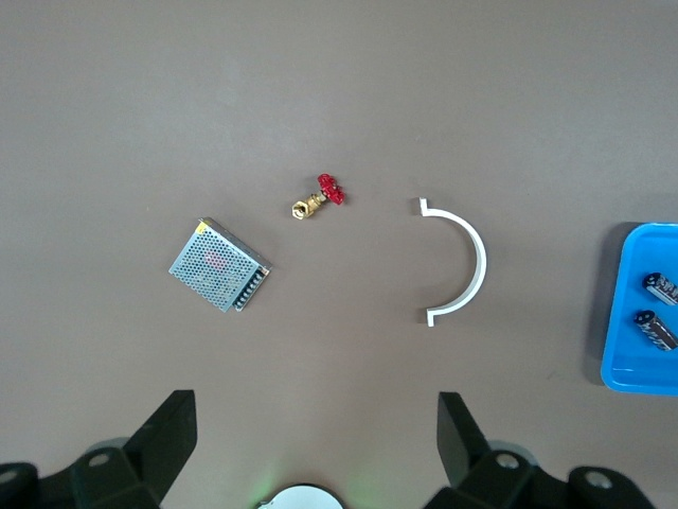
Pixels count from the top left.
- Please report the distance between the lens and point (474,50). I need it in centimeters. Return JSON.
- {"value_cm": 57.5}
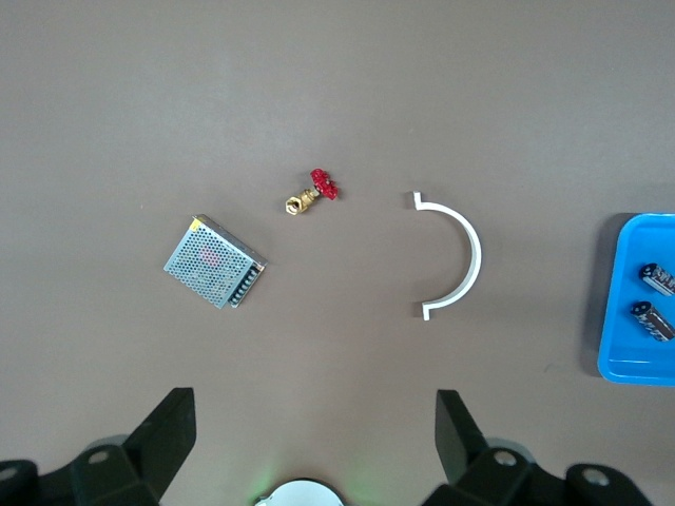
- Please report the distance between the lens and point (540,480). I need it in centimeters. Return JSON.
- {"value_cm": 10.3}
